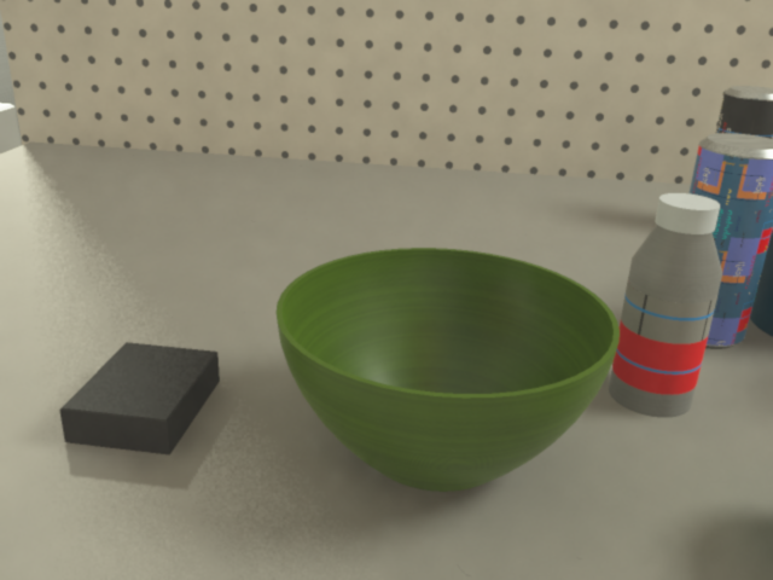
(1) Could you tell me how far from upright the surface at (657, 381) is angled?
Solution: 0°
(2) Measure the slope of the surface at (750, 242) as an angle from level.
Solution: 90°
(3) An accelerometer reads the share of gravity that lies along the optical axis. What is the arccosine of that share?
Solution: 66°
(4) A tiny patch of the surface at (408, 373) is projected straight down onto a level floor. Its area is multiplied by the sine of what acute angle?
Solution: 41°
